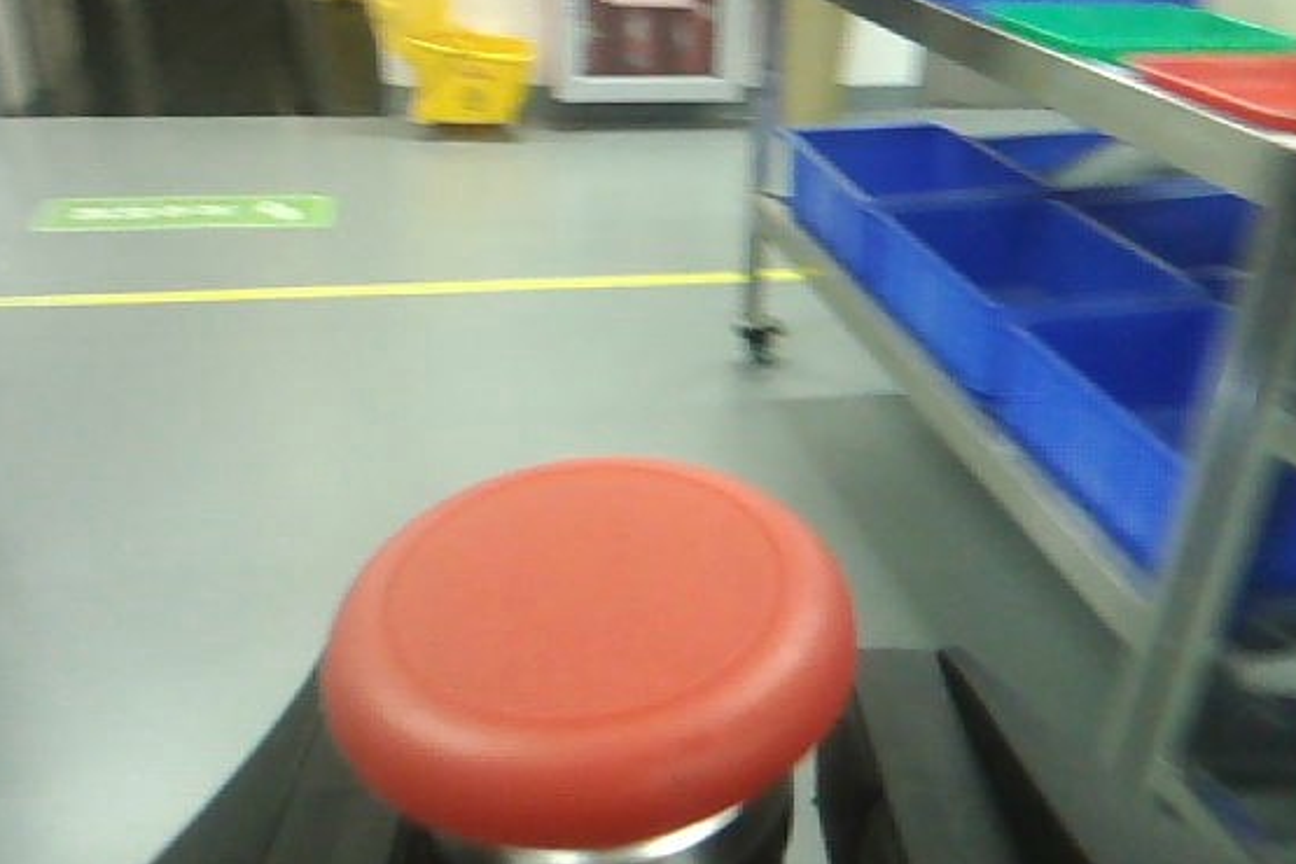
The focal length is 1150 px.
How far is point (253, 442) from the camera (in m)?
2.22
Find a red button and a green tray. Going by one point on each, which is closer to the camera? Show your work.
Red button: pixel (591, 633), depth ≈ 8.6 cm
Green tray: pixel (1117, 24), depth ≈ 150.5 cm
Depths: 8.6 < 150.5
Closer to the camera: red button
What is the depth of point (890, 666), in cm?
11.1
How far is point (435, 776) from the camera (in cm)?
7.8
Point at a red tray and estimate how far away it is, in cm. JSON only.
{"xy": [1280, 87], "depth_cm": 112.9}
